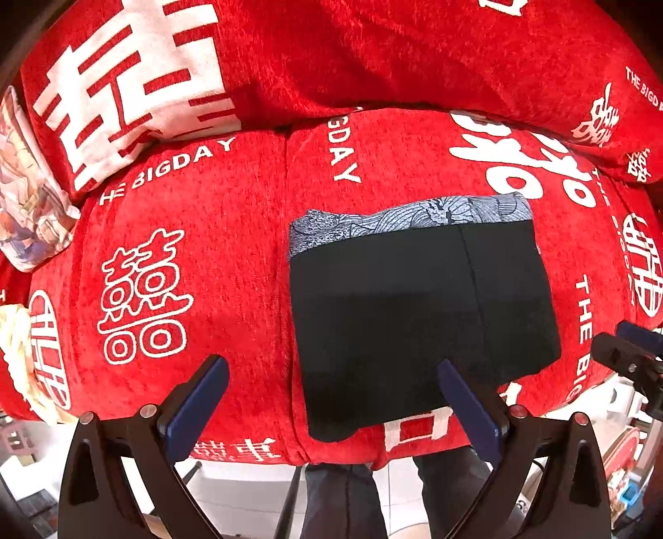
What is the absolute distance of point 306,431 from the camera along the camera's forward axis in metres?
0.273

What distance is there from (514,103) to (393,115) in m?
0.228

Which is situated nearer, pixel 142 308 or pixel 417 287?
pixel 417 287

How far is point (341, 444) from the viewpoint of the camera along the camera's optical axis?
0.268 m

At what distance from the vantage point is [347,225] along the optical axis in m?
0.224

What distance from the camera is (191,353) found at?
268mm

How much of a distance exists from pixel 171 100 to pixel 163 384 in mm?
380

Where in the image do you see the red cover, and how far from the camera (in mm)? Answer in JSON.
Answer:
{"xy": [186, 257], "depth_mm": 292}

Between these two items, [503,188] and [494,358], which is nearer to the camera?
[494,358]

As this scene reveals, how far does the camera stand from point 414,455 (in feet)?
0.892

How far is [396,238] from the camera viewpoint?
21.6 centimetres

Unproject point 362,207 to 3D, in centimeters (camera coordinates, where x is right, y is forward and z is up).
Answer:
(3.7, 30.4, 8.6)

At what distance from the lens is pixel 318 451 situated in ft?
0.907

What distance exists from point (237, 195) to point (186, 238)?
91 millimetres

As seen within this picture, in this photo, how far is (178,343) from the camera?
0.880ft

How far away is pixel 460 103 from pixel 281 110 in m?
0.289

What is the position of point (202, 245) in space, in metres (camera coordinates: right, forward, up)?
(-0.169, 0.297, 0.041)
